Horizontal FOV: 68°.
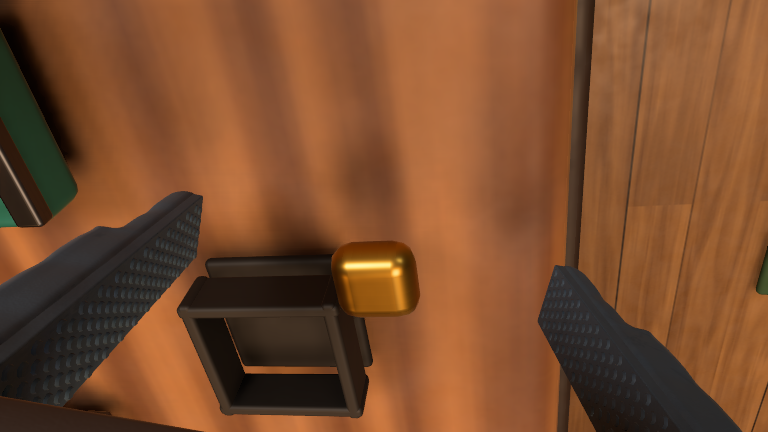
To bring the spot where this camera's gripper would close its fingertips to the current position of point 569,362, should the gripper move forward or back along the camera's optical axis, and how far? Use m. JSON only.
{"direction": "back", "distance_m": 0.031}

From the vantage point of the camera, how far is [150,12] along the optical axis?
0.678 feet

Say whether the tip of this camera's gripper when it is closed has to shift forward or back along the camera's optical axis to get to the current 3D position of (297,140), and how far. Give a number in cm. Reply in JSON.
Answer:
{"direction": "forward", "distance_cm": 2.0}

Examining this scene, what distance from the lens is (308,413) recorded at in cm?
26.2

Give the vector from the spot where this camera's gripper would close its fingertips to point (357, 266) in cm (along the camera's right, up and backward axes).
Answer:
(-0.6, -0.1, 1.8)

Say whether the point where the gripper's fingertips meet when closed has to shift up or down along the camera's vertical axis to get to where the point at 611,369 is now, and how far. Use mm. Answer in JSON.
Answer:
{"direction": "down", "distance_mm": 25}

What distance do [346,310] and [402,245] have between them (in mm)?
32

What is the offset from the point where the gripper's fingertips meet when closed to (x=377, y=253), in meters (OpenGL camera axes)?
(0.001, 0.004, 0.018)

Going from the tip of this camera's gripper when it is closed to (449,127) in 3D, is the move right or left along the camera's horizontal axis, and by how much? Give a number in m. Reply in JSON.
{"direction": "right", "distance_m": 0.028}

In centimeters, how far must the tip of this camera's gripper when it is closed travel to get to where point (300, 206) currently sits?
5.4

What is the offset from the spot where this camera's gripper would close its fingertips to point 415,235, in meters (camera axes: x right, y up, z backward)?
(0.017, 0.008, -0.039)

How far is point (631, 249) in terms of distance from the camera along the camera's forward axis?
1273 mm

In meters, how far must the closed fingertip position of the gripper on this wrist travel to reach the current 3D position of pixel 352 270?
0.02

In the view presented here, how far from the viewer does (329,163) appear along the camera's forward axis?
0.23m

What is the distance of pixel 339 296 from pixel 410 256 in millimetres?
30

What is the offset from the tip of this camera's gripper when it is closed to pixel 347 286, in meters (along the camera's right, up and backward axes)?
(-0.009, -0.008, 0.014)

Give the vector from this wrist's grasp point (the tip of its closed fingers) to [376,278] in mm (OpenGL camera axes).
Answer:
(1, -5, 18)

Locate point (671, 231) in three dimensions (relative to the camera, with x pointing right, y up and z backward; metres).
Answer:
(0.627, -0.034, -1.235)

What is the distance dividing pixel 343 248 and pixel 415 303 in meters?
0.03

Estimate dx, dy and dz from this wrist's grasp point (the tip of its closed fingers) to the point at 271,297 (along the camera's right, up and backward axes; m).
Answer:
(-0.043, -0.017, -0.026)
